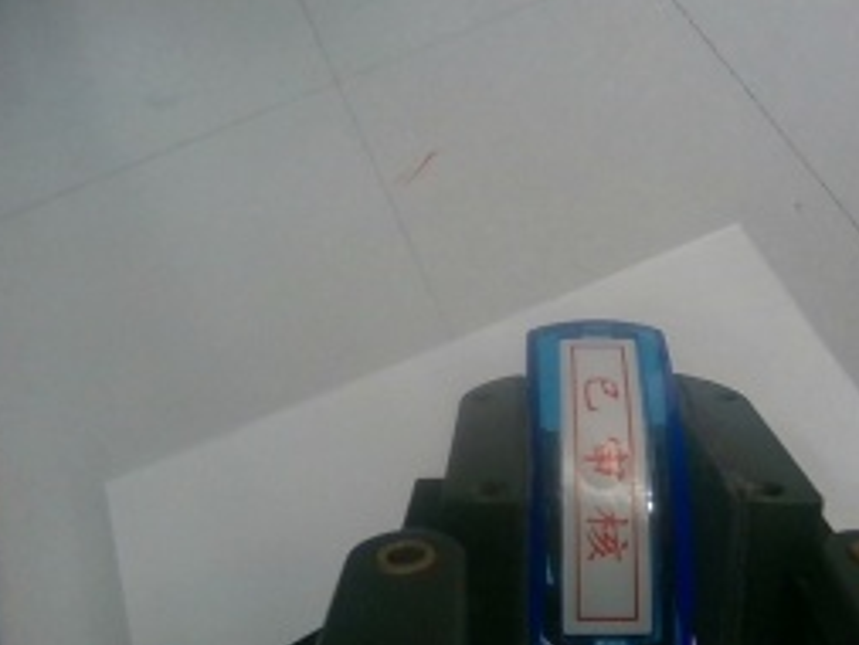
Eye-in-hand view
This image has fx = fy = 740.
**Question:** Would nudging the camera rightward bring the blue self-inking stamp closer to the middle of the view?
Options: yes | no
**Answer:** yes

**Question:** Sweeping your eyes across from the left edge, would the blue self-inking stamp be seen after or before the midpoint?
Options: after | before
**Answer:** after

